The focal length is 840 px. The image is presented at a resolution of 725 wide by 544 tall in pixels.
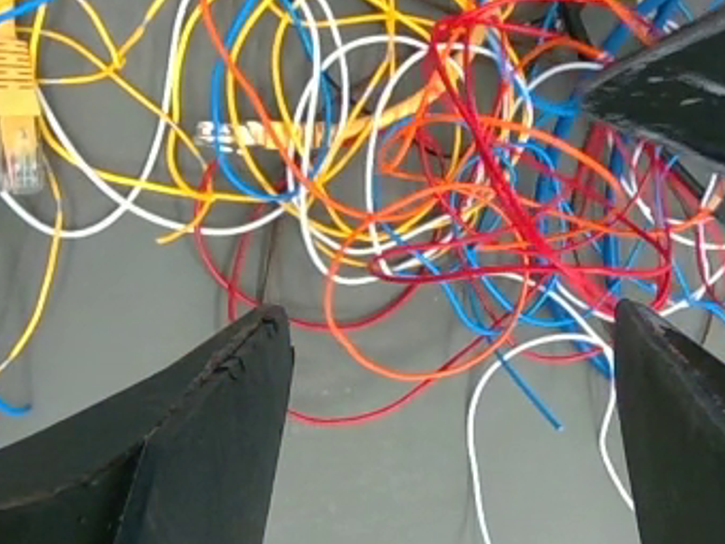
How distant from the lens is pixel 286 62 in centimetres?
28.3

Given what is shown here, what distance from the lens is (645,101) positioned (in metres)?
0.249

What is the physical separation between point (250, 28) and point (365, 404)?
139mm

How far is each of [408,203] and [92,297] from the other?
11.1cm

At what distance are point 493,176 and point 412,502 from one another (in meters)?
0.127

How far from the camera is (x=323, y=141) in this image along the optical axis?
281mm

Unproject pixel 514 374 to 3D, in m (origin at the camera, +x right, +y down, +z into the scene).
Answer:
(0.062, 0.041, 0.337)

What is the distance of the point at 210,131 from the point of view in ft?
0.880

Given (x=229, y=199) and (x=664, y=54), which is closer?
(x=664, y=54)

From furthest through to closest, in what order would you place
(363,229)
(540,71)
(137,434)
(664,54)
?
1. (540,71)
2. (363,229)
3. (664,54)
4. (137,434)

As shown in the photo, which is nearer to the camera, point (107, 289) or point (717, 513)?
point (717, 513)

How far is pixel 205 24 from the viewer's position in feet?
0.893

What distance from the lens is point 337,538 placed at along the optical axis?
1.017ft

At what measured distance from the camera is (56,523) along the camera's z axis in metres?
0.067

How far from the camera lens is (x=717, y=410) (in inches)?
3.62

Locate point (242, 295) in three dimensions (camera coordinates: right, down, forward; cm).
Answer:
(-4.0, 0.7, 28.5)

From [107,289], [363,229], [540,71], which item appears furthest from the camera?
[540,71]

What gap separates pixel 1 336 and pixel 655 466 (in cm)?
20.4

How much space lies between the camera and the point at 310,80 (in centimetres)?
28.5

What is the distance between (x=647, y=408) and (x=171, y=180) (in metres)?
0.191

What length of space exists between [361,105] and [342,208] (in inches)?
1.48

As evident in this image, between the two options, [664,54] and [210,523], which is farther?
[664,54]

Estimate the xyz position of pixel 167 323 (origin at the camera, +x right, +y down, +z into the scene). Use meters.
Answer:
(-0.062, 0.016, 0.277)
